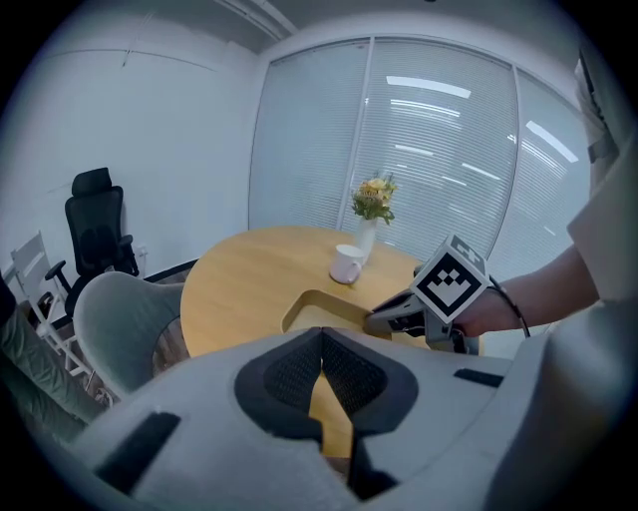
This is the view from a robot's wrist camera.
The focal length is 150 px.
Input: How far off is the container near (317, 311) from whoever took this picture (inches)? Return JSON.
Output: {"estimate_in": 11}
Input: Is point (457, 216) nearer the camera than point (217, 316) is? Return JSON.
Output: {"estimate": false}
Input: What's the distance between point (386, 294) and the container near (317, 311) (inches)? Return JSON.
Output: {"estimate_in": 10}
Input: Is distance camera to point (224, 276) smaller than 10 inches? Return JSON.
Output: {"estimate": false}
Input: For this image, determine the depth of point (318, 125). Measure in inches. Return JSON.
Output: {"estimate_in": 38}
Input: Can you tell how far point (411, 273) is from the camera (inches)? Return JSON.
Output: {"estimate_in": 23}
